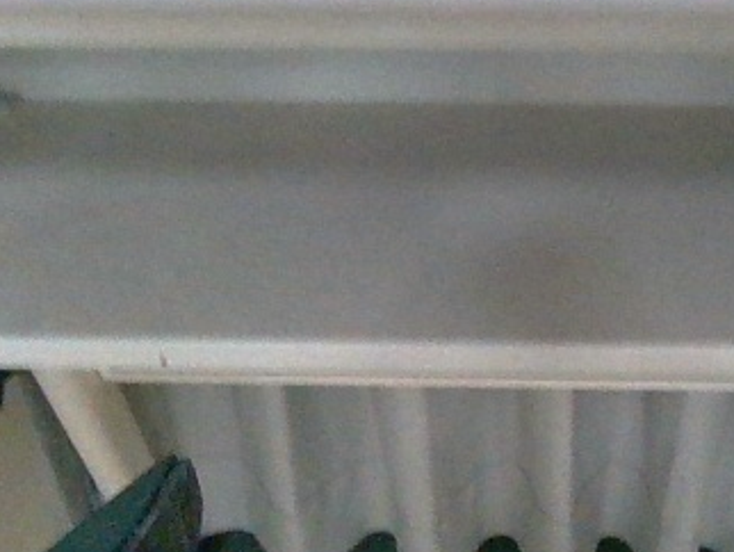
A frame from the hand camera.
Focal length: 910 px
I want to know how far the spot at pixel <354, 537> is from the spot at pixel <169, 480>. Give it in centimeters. Roughly 78.2 centimeters.
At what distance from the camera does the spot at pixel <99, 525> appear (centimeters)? I'd estimate 8.7 centimeters.
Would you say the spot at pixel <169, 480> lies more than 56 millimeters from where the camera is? yep
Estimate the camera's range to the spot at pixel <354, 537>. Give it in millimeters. 845 millimeters from the camera.
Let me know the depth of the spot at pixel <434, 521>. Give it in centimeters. The spot at pixel <434, 521> sits about 83.7 centimeters away.
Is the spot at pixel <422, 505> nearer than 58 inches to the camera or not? yep
